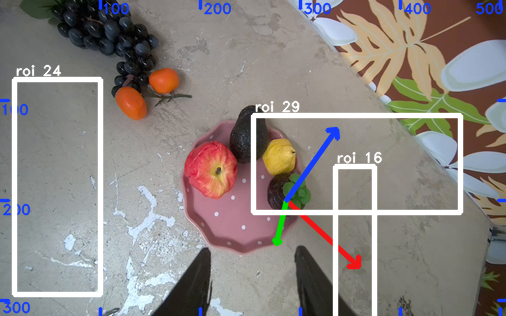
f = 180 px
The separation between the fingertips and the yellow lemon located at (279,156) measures 7 in.
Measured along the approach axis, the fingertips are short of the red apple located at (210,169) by 5 in.
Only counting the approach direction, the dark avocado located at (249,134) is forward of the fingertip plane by 7 in.
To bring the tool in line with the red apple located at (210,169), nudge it left.
